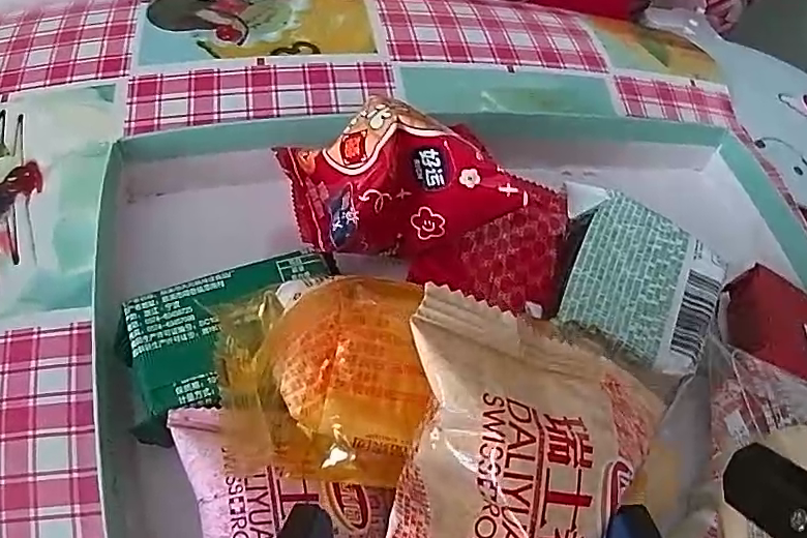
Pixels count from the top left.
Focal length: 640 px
If we cropped this photo down to only its right half, would the tan Swiss roll packet near (x=533, y=442) still be in it?
[a] yes
[b] no
[a] yes
Which side edge of the image, right or left, would the tan Swiss roll packet near (x=533, y=442) reach if pushed sideways along the longest route out?
[a] left
[b] right
[a] left
